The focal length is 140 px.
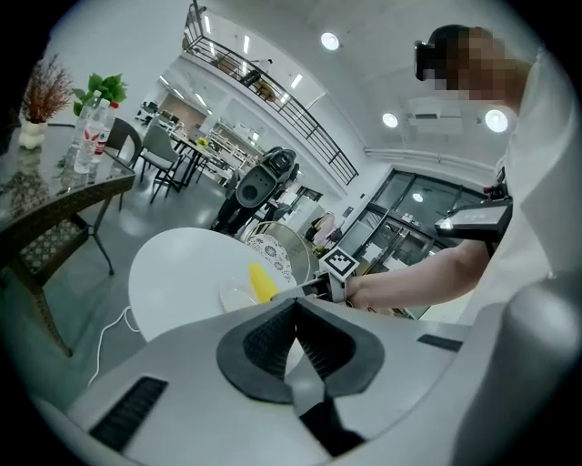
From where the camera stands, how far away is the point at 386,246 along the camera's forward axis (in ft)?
11.95

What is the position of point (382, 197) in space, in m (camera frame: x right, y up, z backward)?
(3.324, 1.225, -4.463)

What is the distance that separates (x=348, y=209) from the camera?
5.00m

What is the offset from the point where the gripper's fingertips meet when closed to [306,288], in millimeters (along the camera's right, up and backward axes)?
(21, -57, -144)

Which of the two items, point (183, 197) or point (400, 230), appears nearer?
point (183, 197)

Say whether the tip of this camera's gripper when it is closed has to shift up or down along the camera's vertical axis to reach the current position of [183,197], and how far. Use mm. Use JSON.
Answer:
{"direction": "up", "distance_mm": 574}

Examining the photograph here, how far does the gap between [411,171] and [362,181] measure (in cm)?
190.7

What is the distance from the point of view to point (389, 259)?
3389 millimetres

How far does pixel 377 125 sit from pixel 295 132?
3.17 meters

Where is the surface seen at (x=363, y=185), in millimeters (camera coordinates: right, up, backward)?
(2825, 1827, -4954)

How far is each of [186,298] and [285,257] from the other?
0.88 meters

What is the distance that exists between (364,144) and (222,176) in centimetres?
586.1

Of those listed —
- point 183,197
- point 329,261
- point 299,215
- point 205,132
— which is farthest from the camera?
point 299,215

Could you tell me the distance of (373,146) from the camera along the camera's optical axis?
15.776ft

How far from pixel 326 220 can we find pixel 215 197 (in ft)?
12.09

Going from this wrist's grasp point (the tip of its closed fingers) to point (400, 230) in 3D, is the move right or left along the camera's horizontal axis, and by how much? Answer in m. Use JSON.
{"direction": "right", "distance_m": 3.219}

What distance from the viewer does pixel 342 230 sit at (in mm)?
4861

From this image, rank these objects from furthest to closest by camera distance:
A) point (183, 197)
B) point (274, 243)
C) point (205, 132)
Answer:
point (205, 132), point (183, 197), point (274, 243)

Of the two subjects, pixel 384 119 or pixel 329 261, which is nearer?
pixel 329 261

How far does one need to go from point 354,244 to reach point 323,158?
3.23m

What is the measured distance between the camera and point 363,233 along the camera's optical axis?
4.43 metres

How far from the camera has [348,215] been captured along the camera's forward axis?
4.88 meters

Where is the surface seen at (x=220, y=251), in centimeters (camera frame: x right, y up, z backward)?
(-24.0, -6.9, -42.8)

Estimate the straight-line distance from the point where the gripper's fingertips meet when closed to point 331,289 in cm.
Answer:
16.5

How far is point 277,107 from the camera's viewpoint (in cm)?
363.0

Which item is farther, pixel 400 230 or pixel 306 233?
pixel 306 233

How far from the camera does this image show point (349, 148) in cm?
487.6
